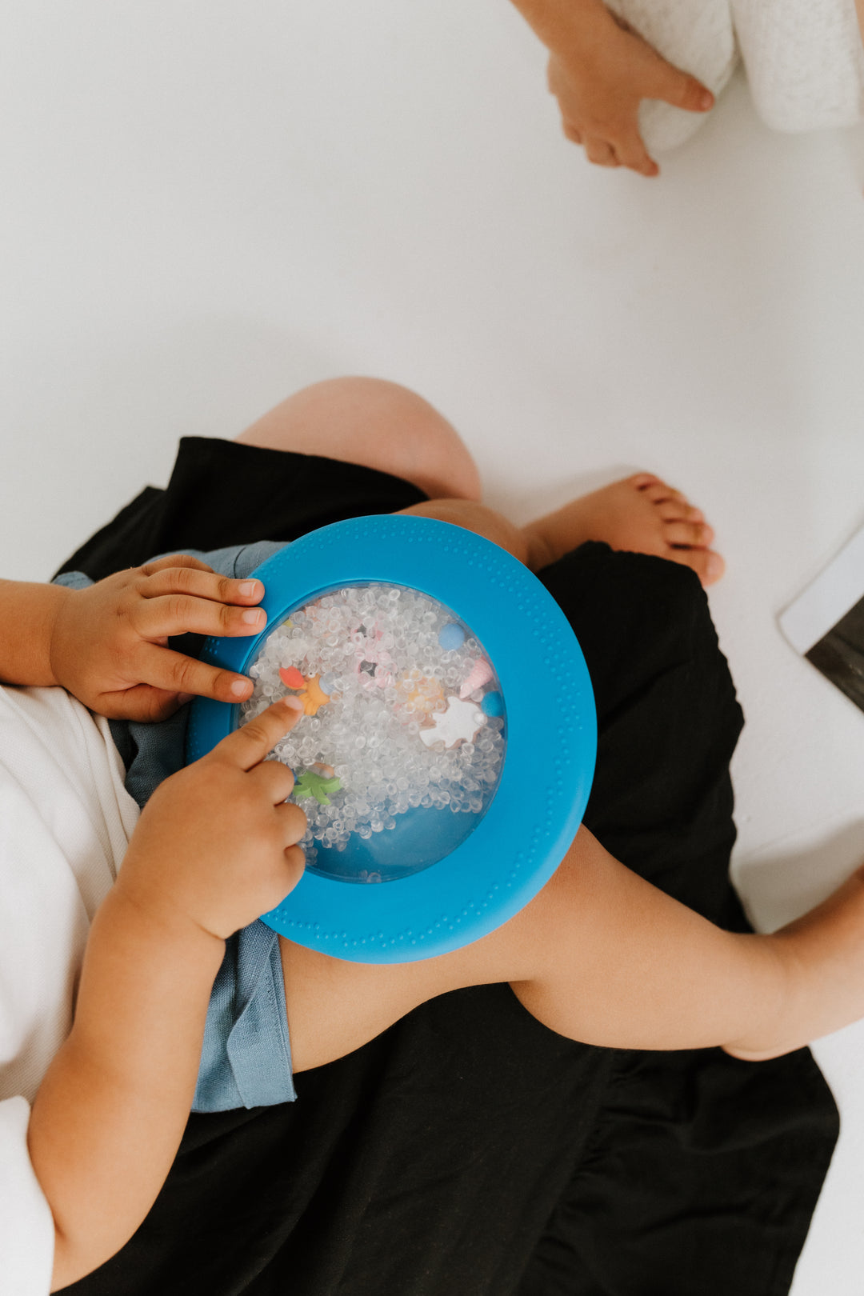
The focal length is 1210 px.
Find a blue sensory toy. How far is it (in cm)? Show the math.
Location: (416, 731)
Endpoints: (385, 518), (443, 953)
Apparent size = √((443 − 385)² + (953 − 518)²) = 439 px
True size ≈ 18.0 cm
Distance = focal length × true size / apparent size = 1210 × 18.0 / 439 = 49.6 cm
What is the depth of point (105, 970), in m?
0.46
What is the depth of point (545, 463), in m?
0.73
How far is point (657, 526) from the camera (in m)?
0.68
